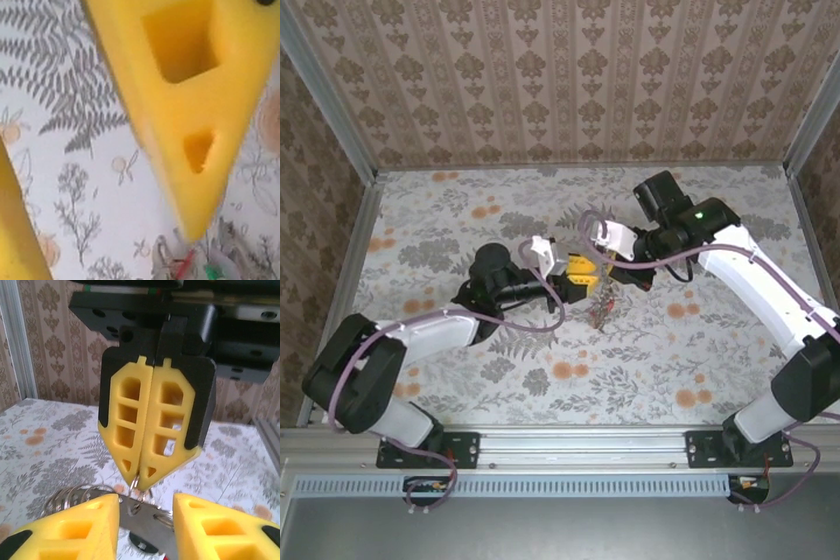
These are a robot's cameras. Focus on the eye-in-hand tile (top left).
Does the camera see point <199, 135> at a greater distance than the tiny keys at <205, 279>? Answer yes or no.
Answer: No.
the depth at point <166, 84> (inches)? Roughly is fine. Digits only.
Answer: 3
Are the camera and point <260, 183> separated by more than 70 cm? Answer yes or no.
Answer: No.
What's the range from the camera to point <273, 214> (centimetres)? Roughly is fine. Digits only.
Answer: 30
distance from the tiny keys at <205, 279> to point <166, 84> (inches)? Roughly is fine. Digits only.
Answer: 9
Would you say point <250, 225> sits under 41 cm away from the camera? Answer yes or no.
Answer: Yes.
